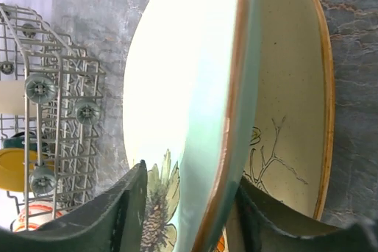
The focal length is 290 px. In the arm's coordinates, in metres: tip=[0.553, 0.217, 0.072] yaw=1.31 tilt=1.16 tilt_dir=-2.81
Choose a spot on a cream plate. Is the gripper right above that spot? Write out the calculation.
Cream plate: pixel (292, 85)
Spot straight below the gripper: (251, 162)
Error right in the image ≈ 0.041 m
Error up in the image ≈ 0.042 m
Image right, in the arm's axes = (cos(yaw), sin(yaw)) = (cos(1.31), sin(1.31)) = (0.258, 0.966)
Image up, in the arm's axes = (-sin(yaw), cos(yaw)) = (-0.966, 0.258)
Move = error right × image right + error up × image up = 0.041 × (0.258, 0.966) + 0.042 × (-0.966, 0.258) = (-0.030, 0.050) m
Target = tip + move = (0.553, 0.217) + (-0.030, 0.050) = (0.523, 0.267) m
Length of the move = √((-0.030)² + 0.050²) = 0.058 m
Lined up (within 0.02 m)? 0.058 ≥ 0.02, so no
